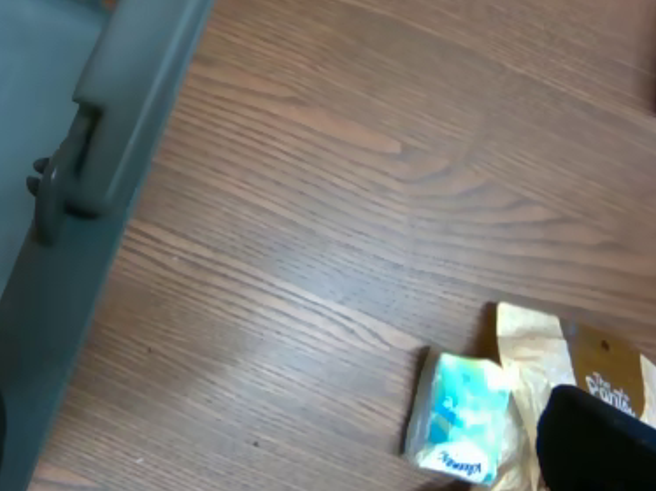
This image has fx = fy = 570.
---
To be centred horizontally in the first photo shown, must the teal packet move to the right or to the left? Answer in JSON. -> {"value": "left"}
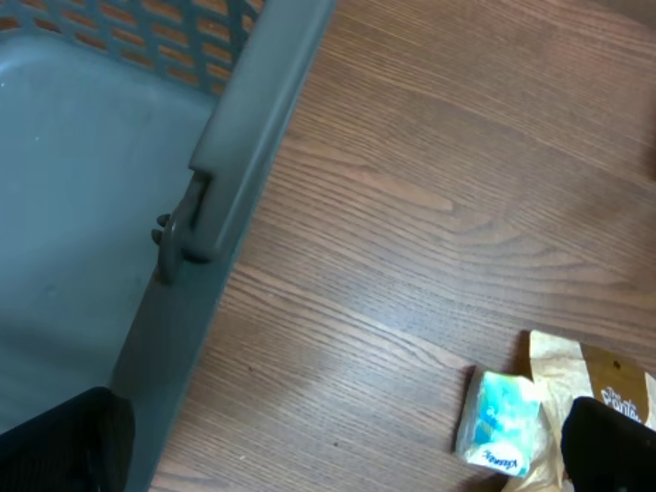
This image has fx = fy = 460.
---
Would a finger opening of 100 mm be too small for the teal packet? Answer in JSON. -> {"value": false}
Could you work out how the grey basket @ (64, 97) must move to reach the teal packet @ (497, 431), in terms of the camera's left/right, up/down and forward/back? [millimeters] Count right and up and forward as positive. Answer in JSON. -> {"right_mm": 332, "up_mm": -256, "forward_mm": 1}
